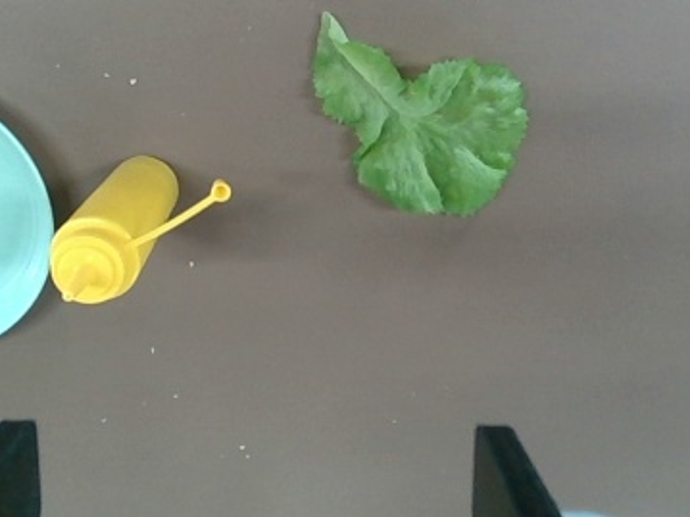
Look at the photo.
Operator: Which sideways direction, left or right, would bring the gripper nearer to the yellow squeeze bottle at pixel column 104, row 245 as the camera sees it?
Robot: left
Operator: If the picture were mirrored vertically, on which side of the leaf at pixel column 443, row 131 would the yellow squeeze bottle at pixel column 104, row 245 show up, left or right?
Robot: left
